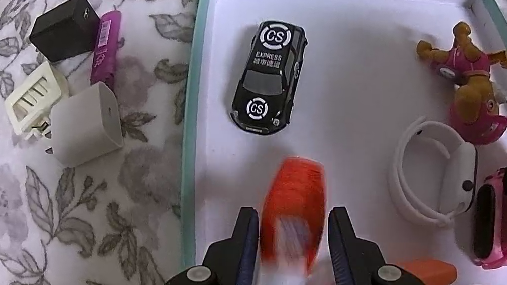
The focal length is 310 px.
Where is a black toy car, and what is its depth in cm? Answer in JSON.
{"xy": [267, 84], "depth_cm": 16.5}
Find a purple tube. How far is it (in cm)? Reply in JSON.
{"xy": [103, 65], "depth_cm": 18.6}
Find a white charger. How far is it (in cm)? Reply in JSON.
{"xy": [86, 126], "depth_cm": 15.2}
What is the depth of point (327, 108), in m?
0.186
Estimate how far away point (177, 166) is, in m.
0.173
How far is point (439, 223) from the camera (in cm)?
14.2
